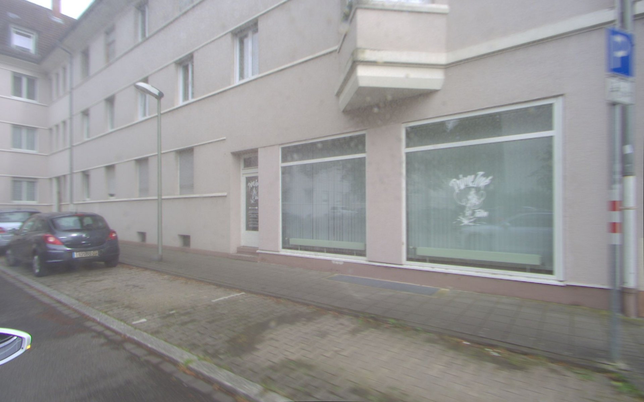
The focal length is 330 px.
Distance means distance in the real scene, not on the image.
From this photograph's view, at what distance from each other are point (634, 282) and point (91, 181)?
19.9 metres

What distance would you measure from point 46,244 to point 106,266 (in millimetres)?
1584

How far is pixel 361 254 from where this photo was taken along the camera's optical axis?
709 centimetres

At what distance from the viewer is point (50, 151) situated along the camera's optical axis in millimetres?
20829

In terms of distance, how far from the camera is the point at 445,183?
6.24 meters

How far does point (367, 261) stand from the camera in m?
6.81

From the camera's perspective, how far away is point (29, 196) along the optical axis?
2009 cm

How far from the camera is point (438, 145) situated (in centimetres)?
595

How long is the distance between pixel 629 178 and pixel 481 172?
184 cm

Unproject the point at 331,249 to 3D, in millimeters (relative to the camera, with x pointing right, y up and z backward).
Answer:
(222, -977, -7819)

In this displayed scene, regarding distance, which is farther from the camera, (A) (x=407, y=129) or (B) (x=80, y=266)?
(B) (x=80, y=266)

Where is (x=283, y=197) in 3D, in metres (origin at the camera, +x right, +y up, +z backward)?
(-1.02, 0.25, -8.72)

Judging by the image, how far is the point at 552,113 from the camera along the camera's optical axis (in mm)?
5179

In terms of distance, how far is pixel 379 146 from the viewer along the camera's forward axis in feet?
21.7

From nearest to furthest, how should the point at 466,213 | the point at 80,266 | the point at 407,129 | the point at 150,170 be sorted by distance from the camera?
the point at 466,213
the point at 407,129
the point at 80,266
the point at 150,170

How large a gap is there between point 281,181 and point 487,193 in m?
4.73

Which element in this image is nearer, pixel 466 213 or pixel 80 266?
pixel 466 213

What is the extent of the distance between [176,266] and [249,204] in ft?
9.12

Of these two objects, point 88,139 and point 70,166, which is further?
point 70,166

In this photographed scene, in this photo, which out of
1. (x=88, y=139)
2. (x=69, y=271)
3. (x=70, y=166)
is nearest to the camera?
(x=69, y=271)

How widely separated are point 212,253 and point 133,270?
2.27m

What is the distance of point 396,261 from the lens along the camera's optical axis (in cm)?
639

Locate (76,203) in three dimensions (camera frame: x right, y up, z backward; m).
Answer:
(-13.30, 0.20, -17.80)
